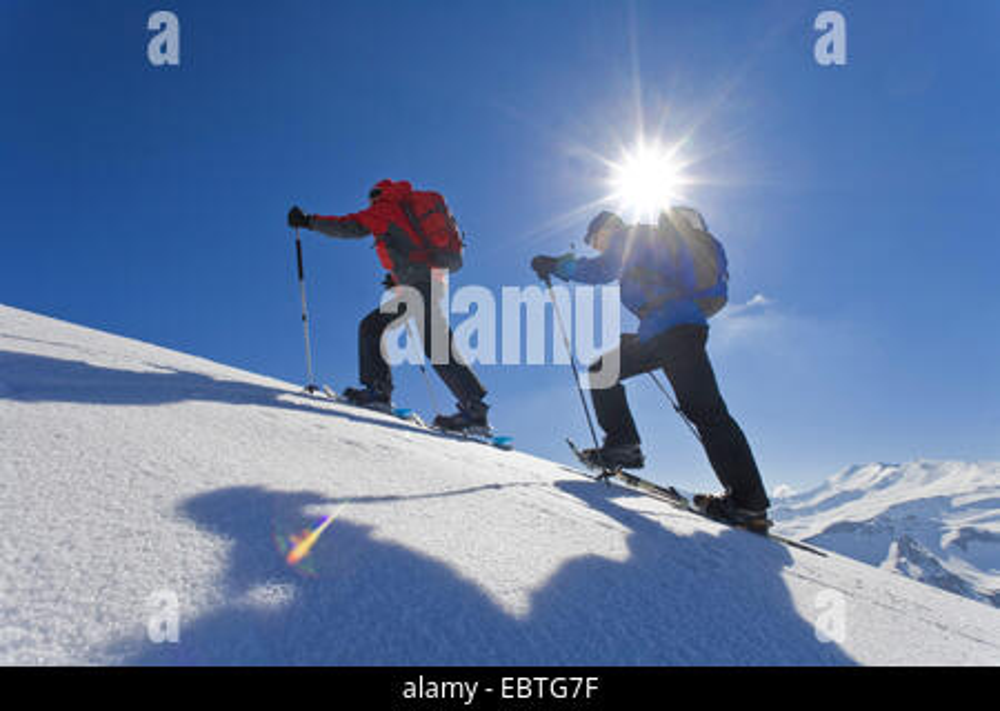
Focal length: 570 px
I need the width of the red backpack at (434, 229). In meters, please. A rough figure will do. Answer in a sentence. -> It measures about 0.3 metres.
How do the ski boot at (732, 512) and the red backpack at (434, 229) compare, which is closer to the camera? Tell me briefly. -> Looks like the ski boot.
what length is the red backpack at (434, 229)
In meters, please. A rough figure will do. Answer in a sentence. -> It's 0.5 metres long.
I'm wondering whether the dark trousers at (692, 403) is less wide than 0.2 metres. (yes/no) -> no
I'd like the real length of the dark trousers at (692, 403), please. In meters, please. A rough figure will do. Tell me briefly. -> Around 0.9 metres, longest side.
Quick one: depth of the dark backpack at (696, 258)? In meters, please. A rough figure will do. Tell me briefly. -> Somewhere near 2.5 metres.
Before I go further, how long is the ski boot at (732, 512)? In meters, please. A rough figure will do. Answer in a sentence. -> I'd guess 0.3 metres.
